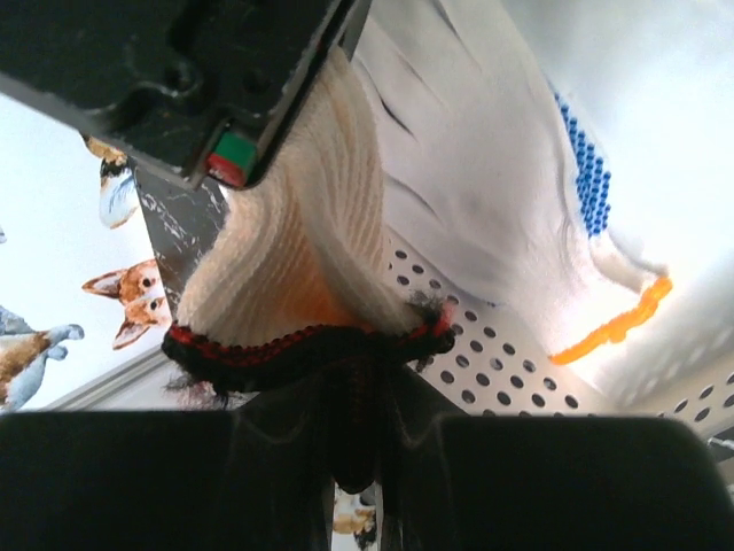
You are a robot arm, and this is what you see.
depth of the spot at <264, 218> It's 0.083 meters away.
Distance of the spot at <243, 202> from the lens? Its depth is about 0.081 meters.
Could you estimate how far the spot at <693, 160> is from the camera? Somewhere near 0.188 meters.
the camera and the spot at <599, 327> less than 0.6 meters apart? yes
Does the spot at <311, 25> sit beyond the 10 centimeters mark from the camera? no
